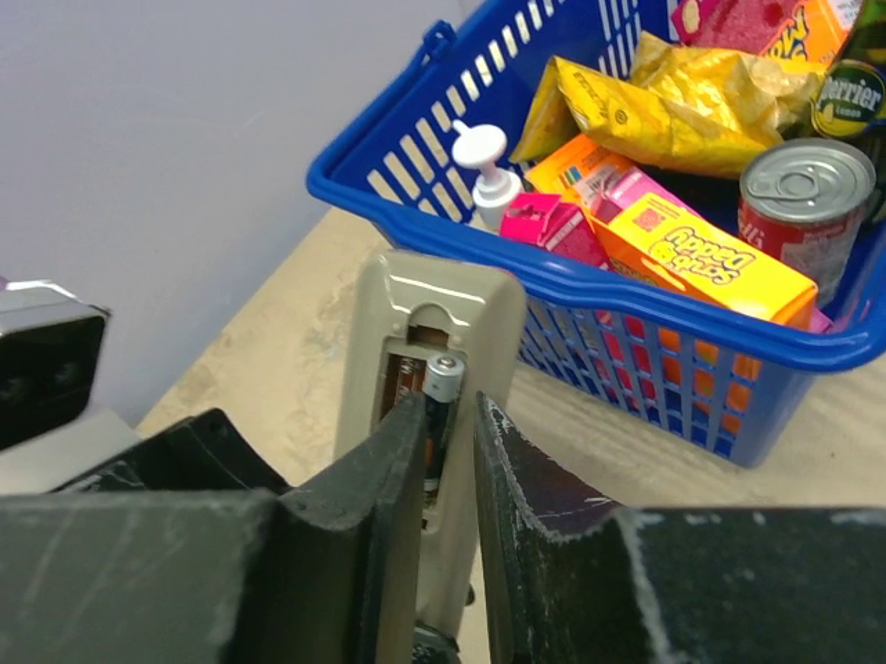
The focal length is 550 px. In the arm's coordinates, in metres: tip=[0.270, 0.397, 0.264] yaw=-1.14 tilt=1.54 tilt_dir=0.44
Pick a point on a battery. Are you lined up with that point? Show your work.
Battery: pixel (442, 376)
Going straight down, the gripper lands at: (448, 405)
Error right in the image: about 0.002 m
Error up in the image: about 0.002 m
Image right, in the arm's axes = (cos(yaw), sin(yaw)) = (cos(-1.14), sin(-1.14)) = (0.418, -0.909)
Image up, in the arm's axes = (-sin(yaw), cos(yaw)) = (0.909, 0.418)
Move = error right * image right + error up * image up = 0.002 * (0.418, -0.909) + 0.002 * (0.909, 0.418) = (0.003, -0.001) m
Goal = tip + move = (0.270, 0.397) + (0.003, -0.001) = (0.273, 0.396) m
Length of the move = sqrt(0.003^2 + (-0.001)^2) = 0.003 m
Lined up (within 0.02 m)? 0.003 < 0.02, so yes
